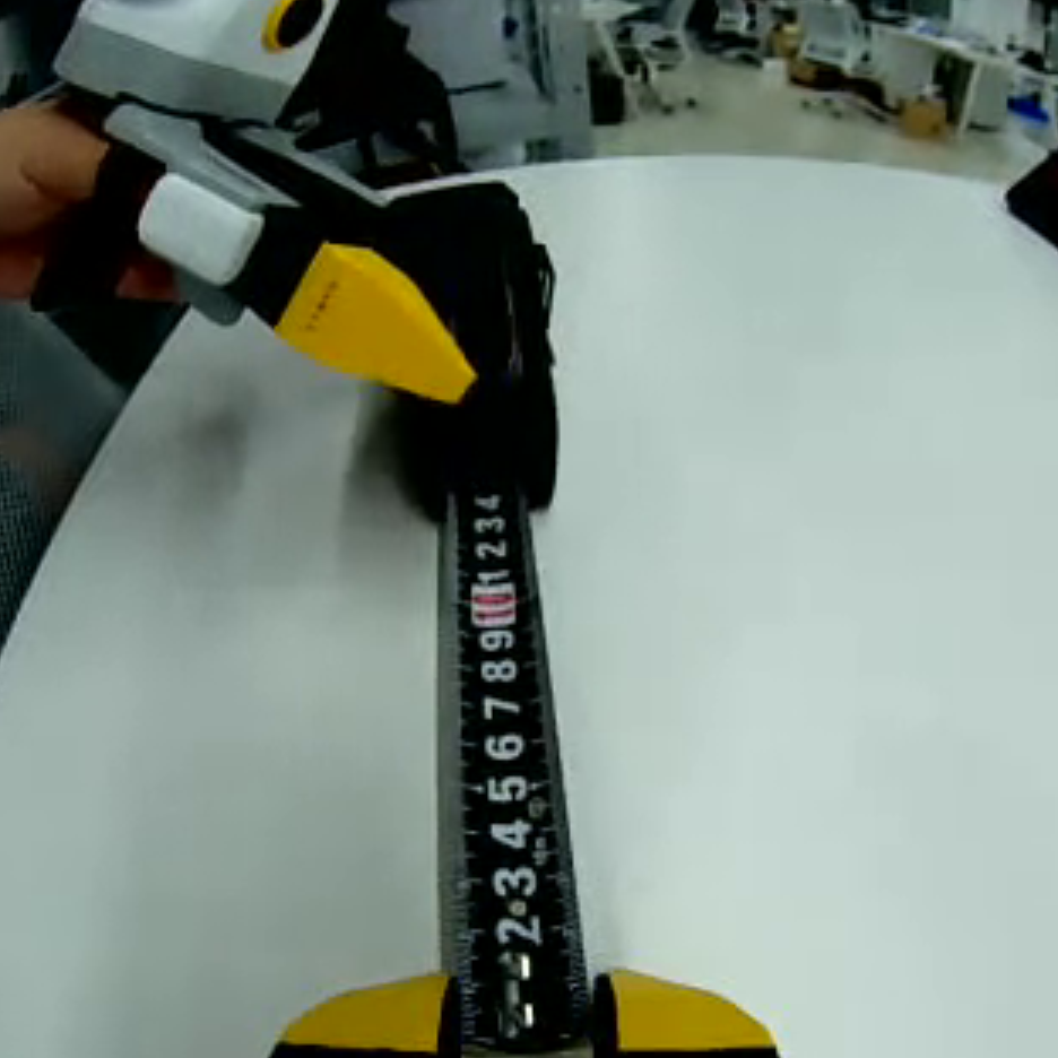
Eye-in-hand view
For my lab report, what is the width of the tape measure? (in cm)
Roughly 2.4 centimetres

